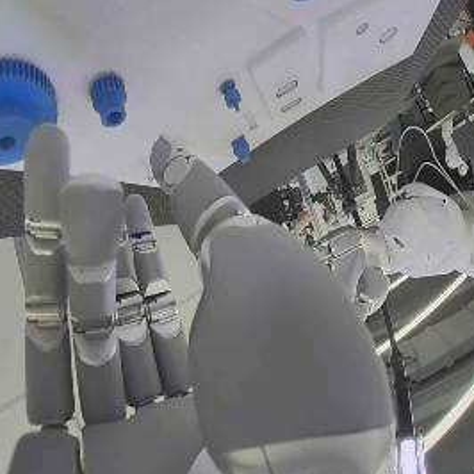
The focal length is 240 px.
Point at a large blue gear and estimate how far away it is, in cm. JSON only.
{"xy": [4, 113], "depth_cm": 8.8}
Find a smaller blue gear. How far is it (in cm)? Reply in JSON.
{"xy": [109, 97], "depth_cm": 12.7}
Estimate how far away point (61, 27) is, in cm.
8.4
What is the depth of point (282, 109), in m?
0.252
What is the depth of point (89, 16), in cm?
8.7
